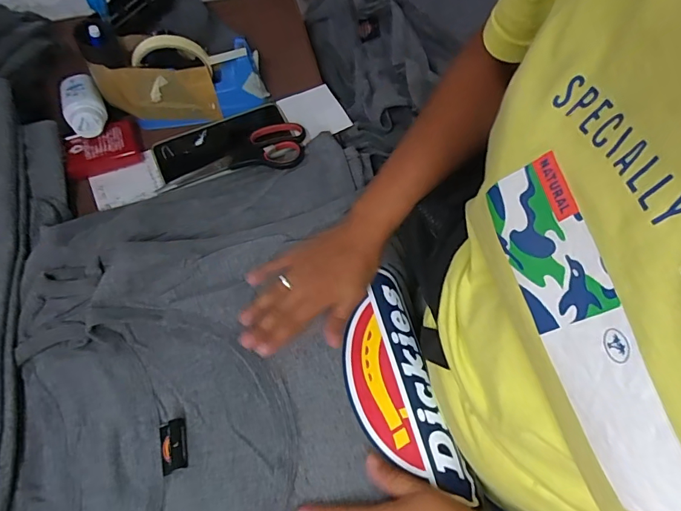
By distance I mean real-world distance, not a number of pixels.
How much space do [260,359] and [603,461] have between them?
30.3 centimetres

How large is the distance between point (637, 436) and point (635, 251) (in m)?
0.069

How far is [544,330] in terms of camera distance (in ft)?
0.661

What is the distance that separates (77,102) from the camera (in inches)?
19.56

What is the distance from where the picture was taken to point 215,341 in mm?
414

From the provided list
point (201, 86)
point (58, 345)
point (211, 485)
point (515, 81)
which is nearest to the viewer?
point (515, 81)

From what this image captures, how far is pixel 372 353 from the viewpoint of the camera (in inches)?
16.63

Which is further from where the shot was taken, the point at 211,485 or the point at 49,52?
the point at 49,52

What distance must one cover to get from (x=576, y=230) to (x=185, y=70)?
462 mm

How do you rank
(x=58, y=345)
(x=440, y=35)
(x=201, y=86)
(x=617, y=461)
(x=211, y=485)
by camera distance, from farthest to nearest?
(x=440, y=35), (x=201, y=86), (x=58, y=345), (x=211, y=485), (x=617, y=461)

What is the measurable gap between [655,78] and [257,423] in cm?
37.0

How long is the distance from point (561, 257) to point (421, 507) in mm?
240

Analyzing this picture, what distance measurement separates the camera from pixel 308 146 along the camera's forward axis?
52.4 centimetres

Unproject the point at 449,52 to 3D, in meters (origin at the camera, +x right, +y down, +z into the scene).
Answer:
(0.151, -0.280, 0.600)

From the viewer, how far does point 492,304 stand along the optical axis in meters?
0.279

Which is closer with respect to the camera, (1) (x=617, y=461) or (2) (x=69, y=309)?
(1) (x=617, y=461)

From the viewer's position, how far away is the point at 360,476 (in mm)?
375

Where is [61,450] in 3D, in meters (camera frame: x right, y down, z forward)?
(-0.243, 0.169, 0.379)

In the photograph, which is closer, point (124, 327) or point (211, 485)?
point (211, 485)

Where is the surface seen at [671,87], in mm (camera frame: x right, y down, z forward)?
(118, -60, 155)

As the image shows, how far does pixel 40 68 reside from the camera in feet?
1.891

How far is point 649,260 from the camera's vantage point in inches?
6.45

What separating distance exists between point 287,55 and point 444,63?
0.724ft
